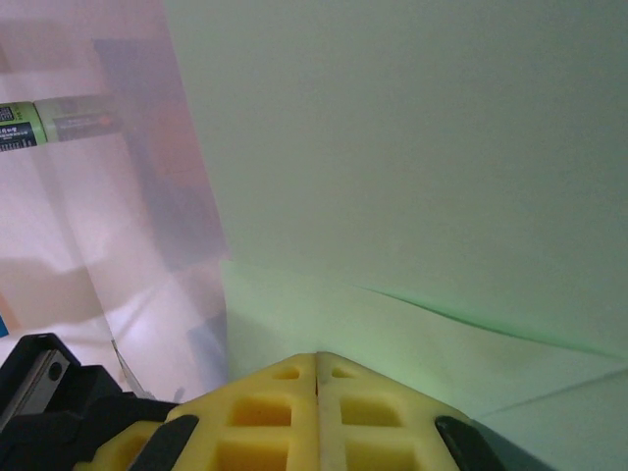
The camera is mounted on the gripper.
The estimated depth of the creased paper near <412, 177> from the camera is 0.057 meters.
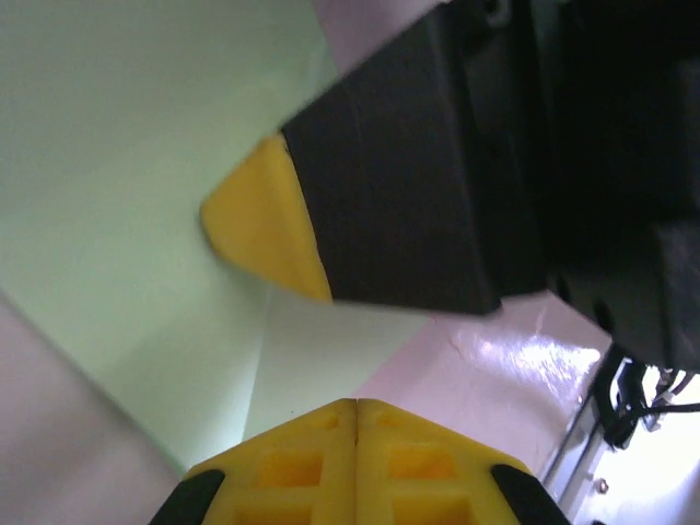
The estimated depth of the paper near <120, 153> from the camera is 0.096 meters.
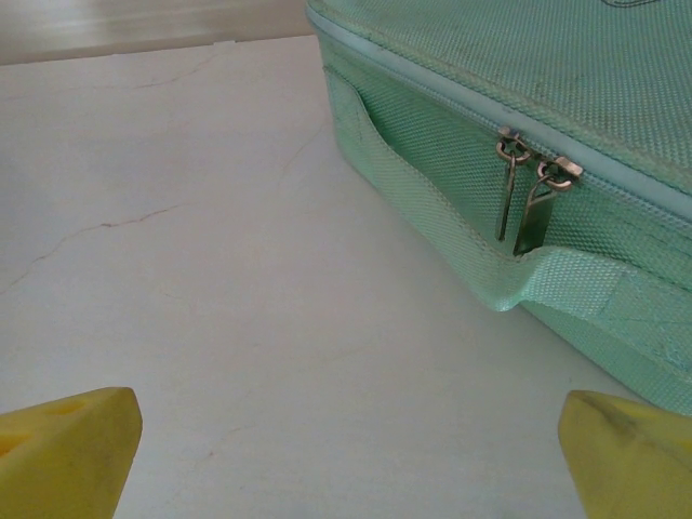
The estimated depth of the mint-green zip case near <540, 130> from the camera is 0.120 meters.
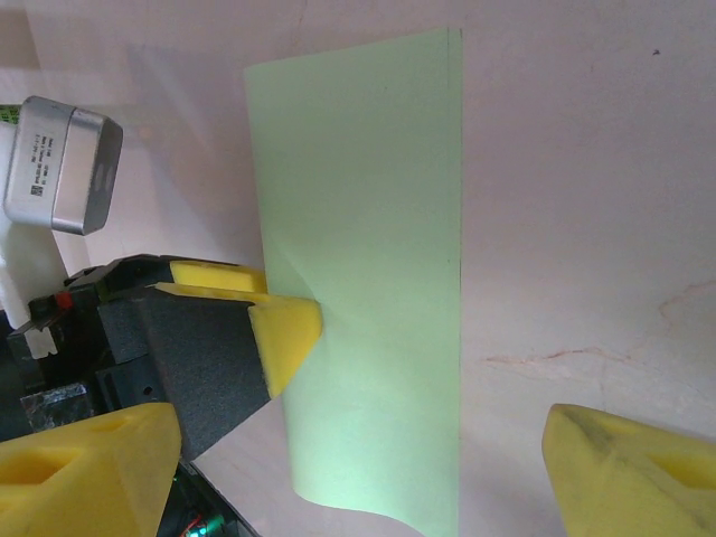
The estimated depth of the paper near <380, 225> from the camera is 0.166 meters.
